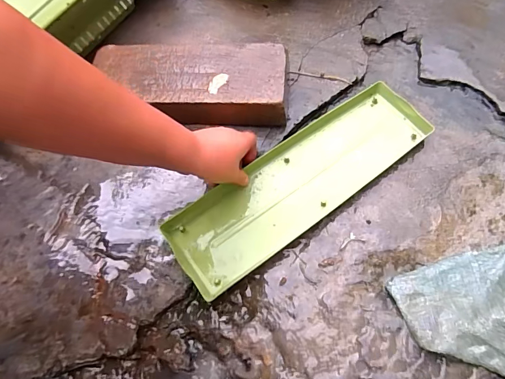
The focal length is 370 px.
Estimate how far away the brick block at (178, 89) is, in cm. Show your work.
Edges: (93, 63), (286, 63)
Actual span ~ 29.9 cm
Span in pixels = 286 - 93 = 193 px
Depth = focal length * actual span / span in pixels = 370 * 29.9 / 193 = 57.3 cm
